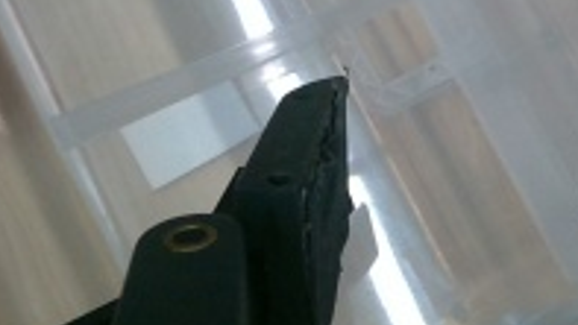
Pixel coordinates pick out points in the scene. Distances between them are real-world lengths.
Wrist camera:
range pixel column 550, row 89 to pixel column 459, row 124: 0.054 meters
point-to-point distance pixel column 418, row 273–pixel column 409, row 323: 0.022 meters
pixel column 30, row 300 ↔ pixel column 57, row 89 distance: 0.086 meters
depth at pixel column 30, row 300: 0.282 meters
